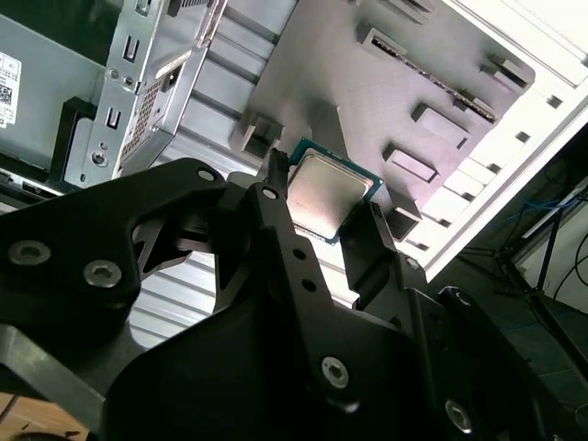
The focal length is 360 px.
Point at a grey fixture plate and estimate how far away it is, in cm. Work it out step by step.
Pixel: (319, 63)
Edge pixels: (282, 36), (483, 136)
Span in the image = sqrt((483 - 282)**2 + (136 - 36)**2) = 225 px
Physical span ~ 21.5 cm
Distance = focal length * physical span / span in the image = 360 * 21.5 / 225 = 34.4 cm
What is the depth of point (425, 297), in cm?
10.1
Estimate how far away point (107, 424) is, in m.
0.050
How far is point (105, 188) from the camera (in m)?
0.085
